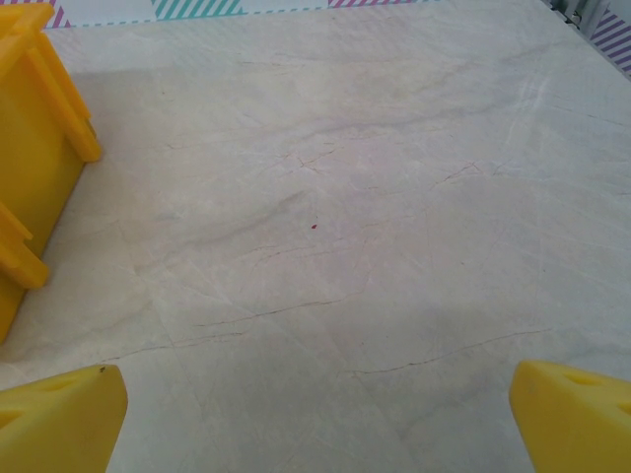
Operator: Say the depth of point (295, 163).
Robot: About 23.1 cm.
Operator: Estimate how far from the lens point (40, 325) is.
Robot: 17.0 cm.
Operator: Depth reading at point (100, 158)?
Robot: Estimated at 24.1 cm.
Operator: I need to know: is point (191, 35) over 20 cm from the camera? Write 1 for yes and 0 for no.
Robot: 1
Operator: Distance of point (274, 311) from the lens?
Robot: The depth is 17.1 cm.
